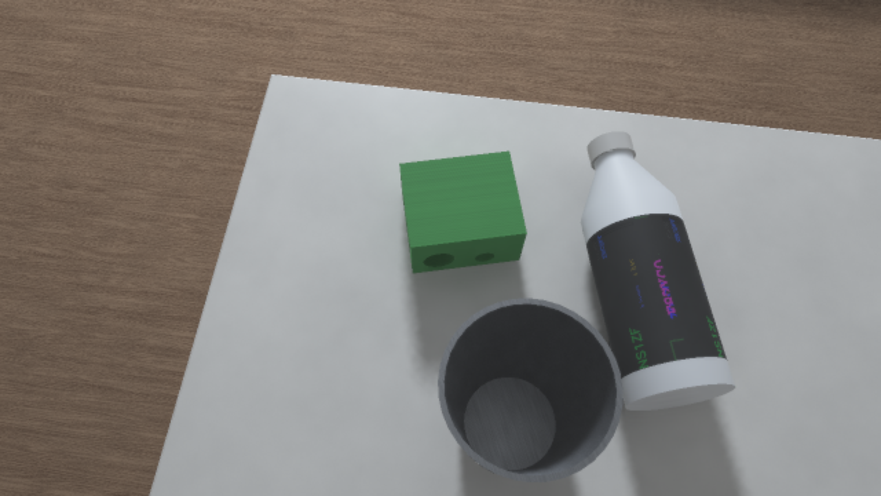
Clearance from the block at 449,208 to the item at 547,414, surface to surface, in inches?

About 2.7 inches

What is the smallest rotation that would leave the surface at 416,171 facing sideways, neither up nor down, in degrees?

About 90°

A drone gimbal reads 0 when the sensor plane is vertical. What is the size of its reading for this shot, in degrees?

About 65°

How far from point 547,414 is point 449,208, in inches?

About 5.5 inches

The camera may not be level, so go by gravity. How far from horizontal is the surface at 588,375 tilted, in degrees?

About 82°

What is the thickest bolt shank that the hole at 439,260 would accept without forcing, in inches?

About 0.8 inches

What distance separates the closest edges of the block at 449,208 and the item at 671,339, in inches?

About 1.5 inches

